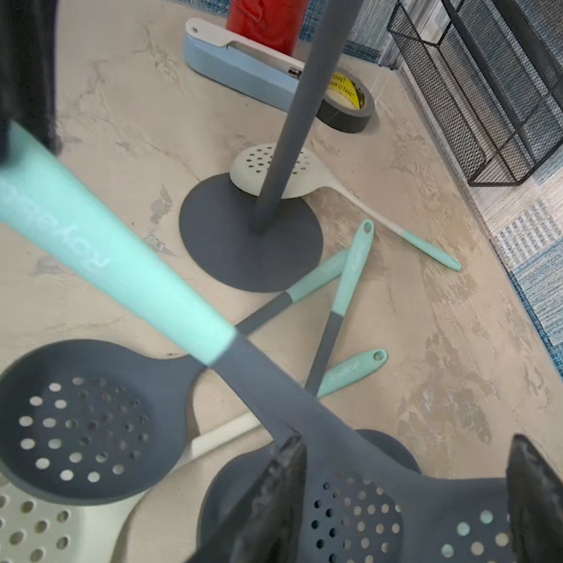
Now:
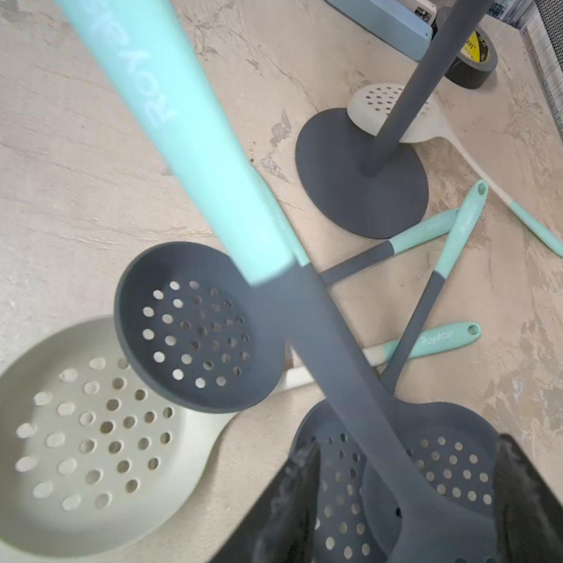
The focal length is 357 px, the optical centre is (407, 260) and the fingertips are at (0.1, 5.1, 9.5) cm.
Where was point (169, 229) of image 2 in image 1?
[46, 329]
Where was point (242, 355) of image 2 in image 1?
[142, 437]
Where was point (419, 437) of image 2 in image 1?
[333, 469]
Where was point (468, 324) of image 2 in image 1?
[373, 351]
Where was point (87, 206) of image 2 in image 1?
out of view
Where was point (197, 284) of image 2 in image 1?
[81, 379]
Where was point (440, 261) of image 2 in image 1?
[335, 301]
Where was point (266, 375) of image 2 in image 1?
[169, 450]
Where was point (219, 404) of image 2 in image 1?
[121, 492]
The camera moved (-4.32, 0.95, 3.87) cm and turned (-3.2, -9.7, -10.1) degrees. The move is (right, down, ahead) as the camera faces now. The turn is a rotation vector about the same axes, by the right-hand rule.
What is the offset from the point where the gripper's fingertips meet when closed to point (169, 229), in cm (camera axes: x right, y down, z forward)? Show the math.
Same point in image 1: (46, 329)
Lens distortion: small
Corrected for the turn = (46, 329) rotated by (3.2, 9.7, 10.1) degrees = (148, 250)
Parallax in x = 148 - 169 = -21 px
Pixels from centre = 148 - 407 = -259 px
Depth = (focal length * move right - pixels from centre * move ahead) / parallax = (357 * (-4.32) - (-259) * 3.87) / (-21) = (-1542.24 - (-1002.33)) / (-21) = -539.91 / (-21) = 25.7 cm
Right of the camera = (x - centre x) * depth / focal length = (169 - 407) * 25.7 / 357 = -17.1 cm
Down from the camera = (y - centre y) * depth / focal length = (229 - 260) * 25.7 / 357 = -2.2 cm
From the fingertips = (right, down, depth) - fingertips = (-17.1, -2.2, 25.7) - (0.1, 5.1, 9.5) = (-17.2, -7.3, 16.2) cm
Between the fingers? no
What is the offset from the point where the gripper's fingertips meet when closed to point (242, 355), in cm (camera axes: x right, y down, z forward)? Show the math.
Same point in image 1: (142, 437)
Lens distortion: small
Corrected for the turn = (142, 437) rotated by (3.2, 9.7, 10.1) degrees = (209, 358)
Parallax in x = 209 - 242 = -33 px
Pixels from centre = 209 - 407 = -198 px
Depth = (focal length * move right - pixels from centre * move ahead) / parallax = (357 * (-4.32) - (-198) * 3.87) / (-33) = (-1542.24 - (-766.26)) / (-33) = -775.98 / (-33) = 23.5 cm
Right of the camera ≈ -10.9 cm
Down from the camera ≈ 5.8 cm
From the fingertips = (right, down, depth) - fingertips = (-10.9, 5.8, 23.5) - (0.1, 5.1, 9.5) = (-11.0, 0.7, 14.0) cm
Between the fingers? no
